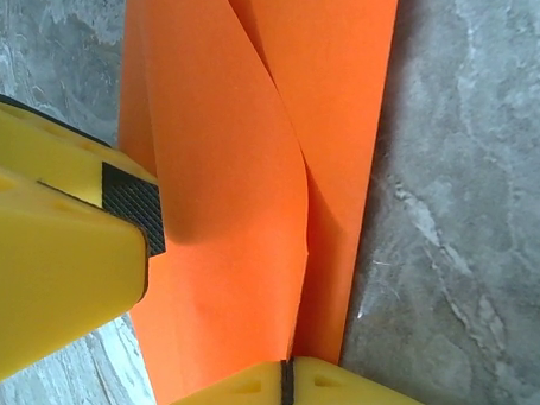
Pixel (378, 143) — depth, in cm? 7.9 centimeters
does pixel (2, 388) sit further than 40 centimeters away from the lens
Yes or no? no
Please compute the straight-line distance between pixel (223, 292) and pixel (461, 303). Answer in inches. 2.1 inches
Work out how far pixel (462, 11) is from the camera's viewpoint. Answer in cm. 6.6 centimeters
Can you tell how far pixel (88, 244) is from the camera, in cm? 7.8 centimeters
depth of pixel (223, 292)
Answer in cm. 10.6 centimeters
